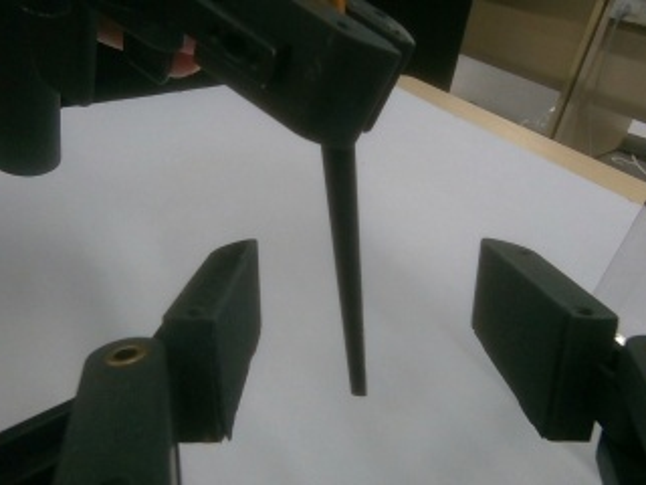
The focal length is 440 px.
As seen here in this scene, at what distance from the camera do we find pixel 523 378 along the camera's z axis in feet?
0.275

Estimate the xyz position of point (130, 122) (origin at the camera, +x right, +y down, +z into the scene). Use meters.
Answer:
(-0.187, -0.117, 0.428)

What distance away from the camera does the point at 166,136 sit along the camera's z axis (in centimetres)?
40.7

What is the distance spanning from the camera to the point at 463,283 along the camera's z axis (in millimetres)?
272

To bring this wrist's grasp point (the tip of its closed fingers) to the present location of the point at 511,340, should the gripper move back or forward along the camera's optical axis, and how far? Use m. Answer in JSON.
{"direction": "back", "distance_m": 0.024}

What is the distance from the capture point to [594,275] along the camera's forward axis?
28.4 cm

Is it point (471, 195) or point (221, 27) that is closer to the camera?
point (221, 27)

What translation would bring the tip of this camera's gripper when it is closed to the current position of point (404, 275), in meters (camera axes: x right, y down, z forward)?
(0.041, 0.014, 0.163)

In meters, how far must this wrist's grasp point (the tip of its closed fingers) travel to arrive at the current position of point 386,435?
0.114

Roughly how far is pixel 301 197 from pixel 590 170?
0.306 metres

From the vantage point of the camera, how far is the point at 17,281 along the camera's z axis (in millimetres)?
257

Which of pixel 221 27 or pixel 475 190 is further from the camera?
pixel 475 190

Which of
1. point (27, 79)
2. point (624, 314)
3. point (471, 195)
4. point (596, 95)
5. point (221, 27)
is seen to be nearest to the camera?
point (221, 27)

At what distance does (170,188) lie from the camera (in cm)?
34.1

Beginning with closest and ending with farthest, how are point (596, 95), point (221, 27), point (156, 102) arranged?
point (221, 27), point (156, 102), point (596, 95)

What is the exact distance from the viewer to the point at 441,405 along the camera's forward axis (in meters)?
0.206

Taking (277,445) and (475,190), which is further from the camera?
(475,190)

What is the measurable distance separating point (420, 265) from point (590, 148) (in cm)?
166.8

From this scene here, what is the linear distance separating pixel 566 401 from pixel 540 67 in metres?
1.699

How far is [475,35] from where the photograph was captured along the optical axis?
1.632 m

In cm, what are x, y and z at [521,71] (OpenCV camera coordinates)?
(71.0, -60.9, 154.9)

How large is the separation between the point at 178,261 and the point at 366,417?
151 mm

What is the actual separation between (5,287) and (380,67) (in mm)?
265

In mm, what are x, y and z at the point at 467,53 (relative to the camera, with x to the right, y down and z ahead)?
(562, -735, 1694)

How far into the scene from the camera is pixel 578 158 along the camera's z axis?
459 mm

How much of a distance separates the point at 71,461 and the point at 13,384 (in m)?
0.204

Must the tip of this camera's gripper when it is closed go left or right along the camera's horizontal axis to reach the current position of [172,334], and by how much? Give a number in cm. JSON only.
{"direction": "left", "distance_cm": 3.4}
